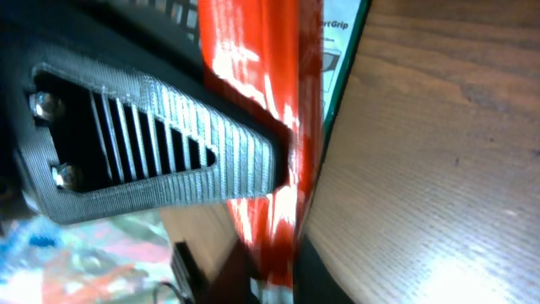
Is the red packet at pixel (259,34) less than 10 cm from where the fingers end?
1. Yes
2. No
1.
